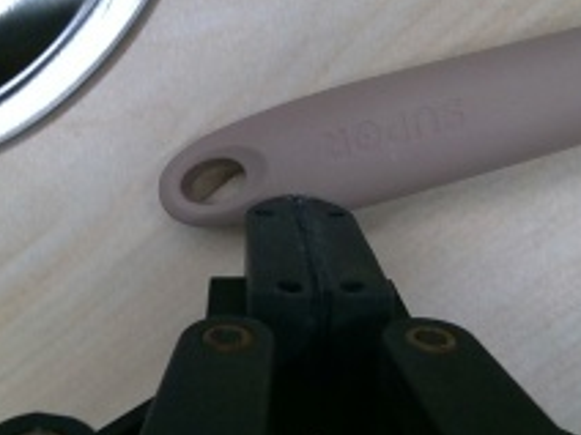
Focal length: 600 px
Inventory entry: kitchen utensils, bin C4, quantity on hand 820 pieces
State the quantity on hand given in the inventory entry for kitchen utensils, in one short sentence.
The quantity on hand is 820 pieces.

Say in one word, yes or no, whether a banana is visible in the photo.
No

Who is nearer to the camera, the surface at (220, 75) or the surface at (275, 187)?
the surface at (275, 187)

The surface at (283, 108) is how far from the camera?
around 10.1 centimeters

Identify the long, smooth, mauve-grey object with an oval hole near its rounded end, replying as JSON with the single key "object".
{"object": "utensil handle"}

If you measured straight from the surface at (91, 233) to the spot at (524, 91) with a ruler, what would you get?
around 8.7 centimeters

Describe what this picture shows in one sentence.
A black gripper with its jaws closed is next to a mauve-grey handle lying on a pale wood-grain surface, with part of a shiny round metal rim at the upper left.

